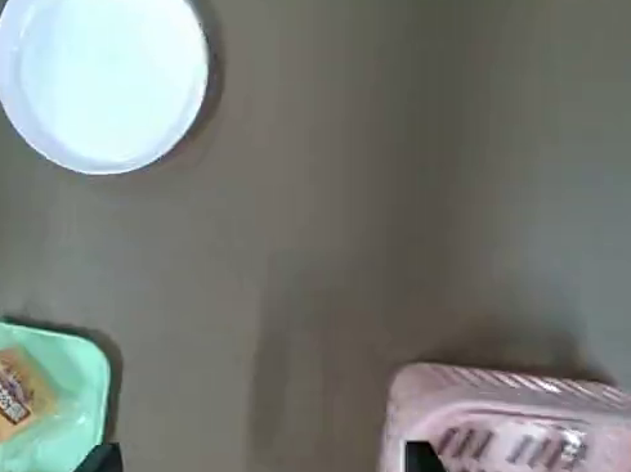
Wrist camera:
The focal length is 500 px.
<question>Is the white plate at (101, 48) positioned less than 20 inches from the arm's fingertips? Reply YES or NO.</question>
<answer>YES</answer>
<question>What is the vertical displacement of the pink basket at (569, 453) from the gripper axis in the tool frame? Round it.</question>
<answer>6 inches down</answer>
<question>How far must I translate sideways so my jaws align with the pink basket at (569, 453)? Round it.</question>
<answer>11 inches to the right</answer>
<question>Depth of the pink basket at (569, 453) from the viewer? Round it.</question>
<answer>approx. 19 inches</answer>
